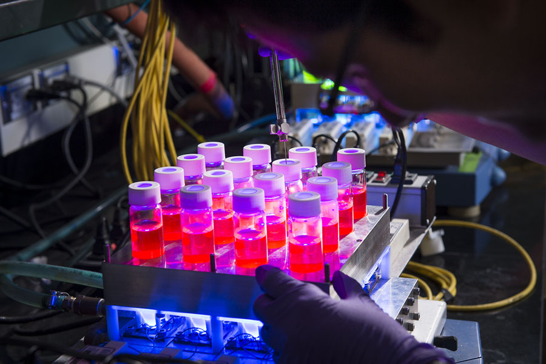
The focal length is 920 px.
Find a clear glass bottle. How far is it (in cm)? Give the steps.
Position in the image: (222, 215)
Edges: (218, 171), (227, 266)
Size in the image = √((227 − 218)² + (266 − 171)²) = 95 px
Actual size ≈ 8.2 cm
Depth = focal length × actual size ÷ size in the image = 920 × 8.2 ÷ 95 = 79.4 cm
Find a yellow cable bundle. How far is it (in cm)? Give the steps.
Position in the image: (451, 280)
Edges: (400, 275), (535, 270)
Size in the image = √((535 − 400)² + (275 − 270)²) = 135 px
Actual size ≈ 15.5 cm
Depth = focal length × actual size ÷ size in the image = 920 × 15.5 ÷ 135 = 105.6 cm
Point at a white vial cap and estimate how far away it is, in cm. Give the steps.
Position in the image: (304, 204)
Edges: (288, 205), (320, 204)
Size in the image = √((320 − 288)² + (205 − 204)²) = 32 px
Actual size ≈ 2.5 cm
Depth = focal length × actual size ÷ size in the image = 920 × 2.5 ÷ 32 = 71.9 cm
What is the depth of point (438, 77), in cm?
62.5
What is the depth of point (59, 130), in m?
1.363
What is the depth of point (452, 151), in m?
1.220
